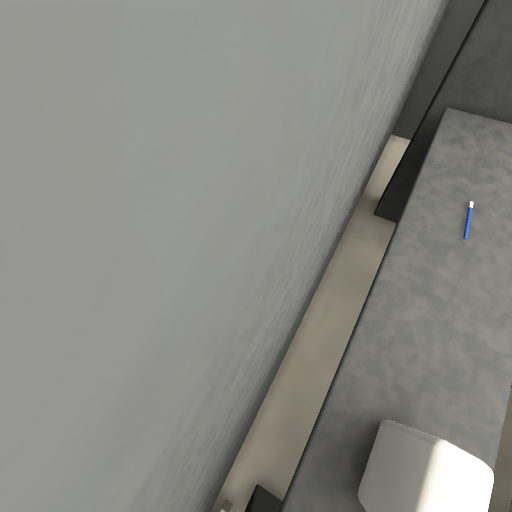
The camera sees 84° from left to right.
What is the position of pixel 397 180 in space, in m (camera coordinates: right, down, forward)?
(0.783, -0.418, 1.573)

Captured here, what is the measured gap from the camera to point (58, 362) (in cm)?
7.3

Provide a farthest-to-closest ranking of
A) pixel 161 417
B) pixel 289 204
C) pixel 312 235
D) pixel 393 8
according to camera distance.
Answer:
pixel 312 235, pixel 393 8, pixel 289 204, pixel 161 417

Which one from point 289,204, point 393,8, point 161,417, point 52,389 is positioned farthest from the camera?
point 393,8

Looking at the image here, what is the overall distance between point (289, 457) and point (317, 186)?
5.120 ft

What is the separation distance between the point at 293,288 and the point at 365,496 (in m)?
0.495

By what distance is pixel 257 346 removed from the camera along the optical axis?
0.400m

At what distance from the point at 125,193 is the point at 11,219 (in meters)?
0.024

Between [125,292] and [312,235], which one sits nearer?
[125,292]

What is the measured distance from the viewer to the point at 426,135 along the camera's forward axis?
1.277 metres

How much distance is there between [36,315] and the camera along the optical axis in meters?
0.061

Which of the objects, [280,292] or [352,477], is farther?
[352,477]

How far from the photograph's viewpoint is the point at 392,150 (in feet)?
6.989

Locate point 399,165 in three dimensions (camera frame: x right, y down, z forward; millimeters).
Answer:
(751, -474, 1489)

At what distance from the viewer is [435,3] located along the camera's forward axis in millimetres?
700

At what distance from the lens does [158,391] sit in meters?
0.141

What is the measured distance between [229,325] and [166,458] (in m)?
0.108

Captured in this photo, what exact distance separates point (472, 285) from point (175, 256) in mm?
995

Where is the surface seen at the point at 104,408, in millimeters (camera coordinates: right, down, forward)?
(-54, 55, 102)

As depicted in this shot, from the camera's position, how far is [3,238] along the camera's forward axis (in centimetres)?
4.9

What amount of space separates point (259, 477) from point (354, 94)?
168.0cm

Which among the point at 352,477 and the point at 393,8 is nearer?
the point at 393,8

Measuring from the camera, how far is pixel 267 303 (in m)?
0.324
